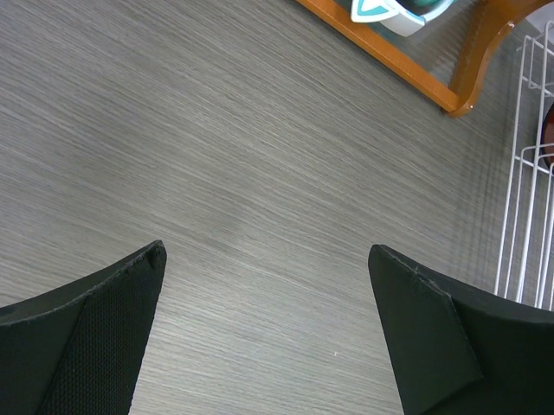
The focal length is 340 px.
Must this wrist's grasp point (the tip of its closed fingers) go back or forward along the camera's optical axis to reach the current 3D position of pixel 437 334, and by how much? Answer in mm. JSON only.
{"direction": "back", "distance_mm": 58}

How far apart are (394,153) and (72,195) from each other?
0.320 m

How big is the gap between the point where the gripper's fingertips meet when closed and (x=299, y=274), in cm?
18.8

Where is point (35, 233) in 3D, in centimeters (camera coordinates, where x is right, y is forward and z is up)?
(-18.3, 25.3, -1.8)

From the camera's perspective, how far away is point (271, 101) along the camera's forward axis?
1.087ft

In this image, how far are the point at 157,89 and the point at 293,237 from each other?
18.1 cm

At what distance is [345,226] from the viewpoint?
0.353 metres

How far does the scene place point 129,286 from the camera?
11.2 centimetres

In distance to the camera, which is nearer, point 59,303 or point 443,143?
point 59,303

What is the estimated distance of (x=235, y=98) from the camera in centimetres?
31.8

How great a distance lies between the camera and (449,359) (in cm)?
8.5

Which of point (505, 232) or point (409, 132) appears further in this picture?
point (505, 232)

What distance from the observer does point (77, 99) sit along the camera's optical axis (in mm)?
269

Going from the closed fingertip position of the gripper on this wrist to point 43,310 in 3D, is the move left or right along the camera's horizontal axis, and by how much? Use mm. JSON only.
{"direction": "left", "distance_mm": 50}

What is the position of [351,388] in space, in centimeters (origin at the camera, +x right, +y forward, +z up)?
(7.4, 34.3, -18.3)

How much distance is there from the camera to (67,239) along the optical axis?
0.261 metres

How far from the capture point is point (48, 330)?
0.233ft

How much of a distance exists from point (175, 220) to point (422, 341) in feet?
0.767

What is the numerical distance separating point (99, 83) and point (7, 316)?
0.254 meters

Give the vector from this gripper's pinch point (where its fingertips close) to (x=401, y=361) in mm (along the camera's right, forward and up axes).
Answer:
(46, -33, -35)

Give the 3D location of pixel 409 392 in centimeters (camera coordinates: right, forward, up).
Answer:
(4.3, 11.0, -6.0)

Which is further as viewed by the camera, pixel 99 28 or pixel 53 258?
pixel 99 28

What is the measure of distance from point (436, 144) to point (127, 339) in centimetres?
40.0

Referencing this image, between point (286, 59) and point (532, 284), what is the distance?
43.6cm

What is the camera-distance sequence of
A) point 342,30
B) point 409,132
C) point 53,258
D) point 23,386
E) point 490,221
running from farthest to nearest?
point 490,221
point 409,132
point 342,30
point 53,258
point 23,386

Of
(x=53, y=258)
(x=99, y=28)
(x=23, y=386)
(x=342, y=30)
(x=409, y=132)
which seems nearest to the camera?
(x=23, y=386)

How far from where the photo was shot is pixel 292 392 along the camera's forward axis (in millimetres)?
320
